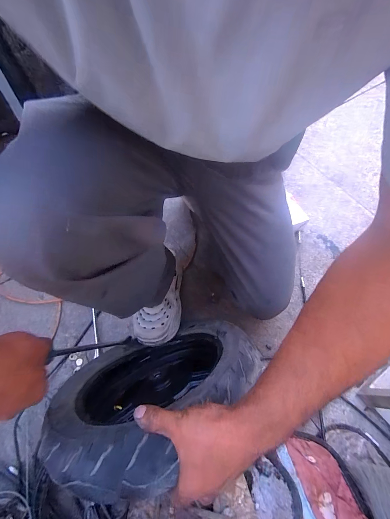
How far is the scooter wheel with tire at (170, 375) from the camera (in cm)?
43.4
